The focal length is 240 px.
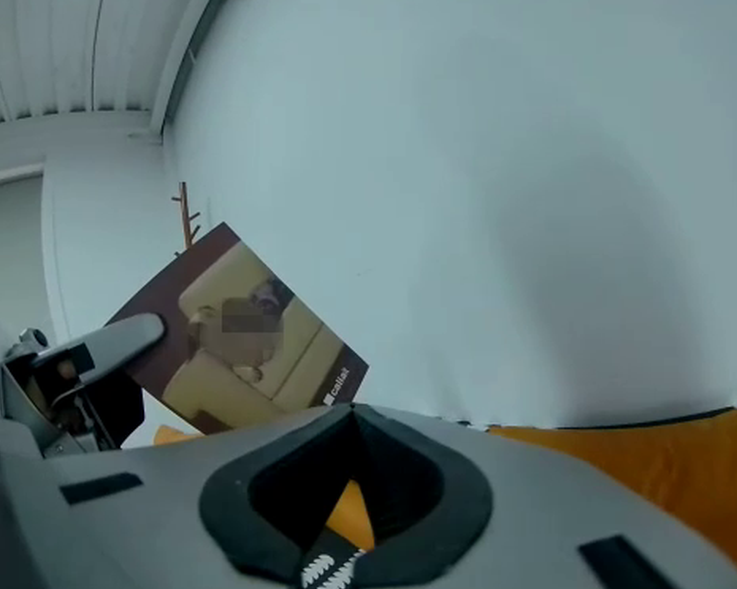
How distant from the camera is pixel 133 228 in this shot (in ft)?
4.170

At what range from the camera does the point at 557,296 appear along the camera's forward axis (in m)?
0.344

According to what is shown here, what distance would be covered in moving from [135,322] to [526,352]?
1.799 ft

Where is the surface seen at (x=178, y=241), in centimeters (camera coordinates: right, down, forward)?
(-150.4, -41.0, 153.2)

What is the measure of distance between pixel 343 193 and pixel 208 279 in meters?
0.438

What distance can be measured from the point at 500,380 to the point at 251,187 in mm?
980

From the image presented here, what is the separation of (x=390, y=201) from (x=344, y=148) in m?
0.190

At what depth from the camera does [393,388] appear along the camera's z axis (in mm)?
602

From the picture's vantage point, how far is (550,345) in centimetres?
36.5

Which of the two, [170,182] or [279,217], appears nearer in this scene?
[279,217]

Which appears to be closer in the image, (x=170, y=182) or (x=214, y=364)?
(x=214, y=364)

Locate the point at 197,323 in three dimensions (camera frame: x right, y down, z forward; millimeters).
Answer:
(-149, 27, 179)

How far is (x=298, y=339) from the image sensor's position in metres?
0.235

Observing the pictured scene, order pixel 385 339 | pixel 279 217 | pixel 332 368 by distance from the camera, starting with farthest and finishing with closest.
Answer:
pixel 279 217 → pixel 385 339 → pixel 332 368

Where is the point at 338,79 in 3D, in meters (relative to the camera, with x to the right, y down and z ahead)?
(-0.067, -0.539, 0.466)

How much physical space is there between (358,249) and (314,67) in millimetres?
544

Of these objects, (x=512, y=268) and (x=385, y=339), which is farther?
(x=385, y=339)

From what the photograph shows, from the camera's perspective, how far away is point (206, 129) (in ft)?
3.142

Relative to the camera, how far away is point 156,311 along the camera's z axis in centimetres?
16.1

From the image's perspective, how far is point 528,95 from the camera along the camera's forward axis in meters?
0.278

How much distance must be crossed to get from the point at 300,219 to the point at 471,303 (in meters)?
0.516

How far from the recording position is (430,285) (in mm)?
482

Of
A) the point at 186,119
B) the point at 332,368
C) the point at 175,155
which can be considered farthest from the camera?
the point at 175,155
